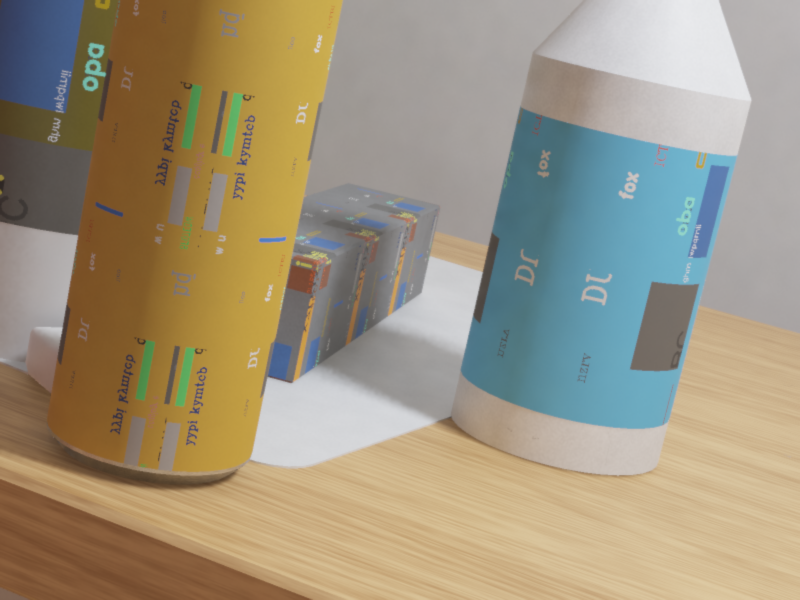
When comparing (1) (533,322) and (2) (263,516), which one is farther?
(1) (533,322)

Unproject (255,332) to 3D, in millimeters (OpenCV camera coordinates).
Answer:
(-35, 8, 375)

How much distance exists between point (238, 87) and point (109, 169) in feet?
0.125

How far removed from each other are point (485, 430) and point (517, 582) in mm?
108

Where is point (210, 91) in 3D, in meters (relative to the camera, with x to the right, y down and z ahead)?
(-0.043, -0.048, 0.352)

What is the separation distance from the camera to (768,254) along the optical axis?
955 millimetres

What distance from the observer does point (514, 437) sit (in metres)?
0.463

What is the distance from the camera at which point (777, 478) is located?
0.502 meters

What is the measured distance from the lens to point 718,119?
44.6 cm

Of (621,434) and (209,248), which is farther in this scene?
(621,434)

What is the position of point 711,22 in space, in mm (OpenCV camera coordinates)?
(91, -81, 450)

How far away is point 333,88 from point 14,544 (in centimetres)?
72.7

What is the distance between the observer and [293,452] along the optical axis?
42.2 cm

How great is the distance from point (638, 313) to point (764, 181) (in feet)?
1.736

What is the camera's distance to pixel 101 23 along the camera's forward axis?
431 mm

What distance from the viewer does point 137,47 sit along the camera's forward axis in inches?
14.01

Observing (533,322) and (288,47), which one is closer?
(288,47)

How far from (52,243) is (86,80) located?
48 mm

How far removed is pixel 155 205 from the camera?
35.8 cm

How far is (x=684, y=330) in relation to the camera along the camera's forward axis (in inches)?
18.37

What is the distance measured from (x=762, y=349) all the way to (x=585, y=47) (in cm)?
30.9
